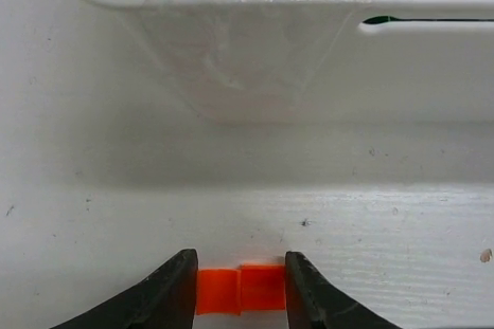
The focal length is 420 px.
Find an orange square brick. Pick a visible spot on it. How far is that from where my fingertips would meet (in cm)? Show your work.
Where the fingertips would meet: at (246, 260), depth ≈ 14.9 cm
Orange square brick: at (262, 282), depth ≈ 15.0 cm
Ahead = object depth − fingertip depth = 15.0 − 14.9 = 0.1 cm
Right of the fingertips ≈ 0.6 cm
Down from the fingertips ≈ 0.8 cm
Total distance = √(ahead² + right² + down²) = √(0.1² + 0.6² + 0.8²) = 1.0 cm
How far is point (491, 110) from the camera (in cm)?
14.1
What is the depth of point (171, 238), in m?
0.153
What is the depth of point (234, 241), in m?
0.154
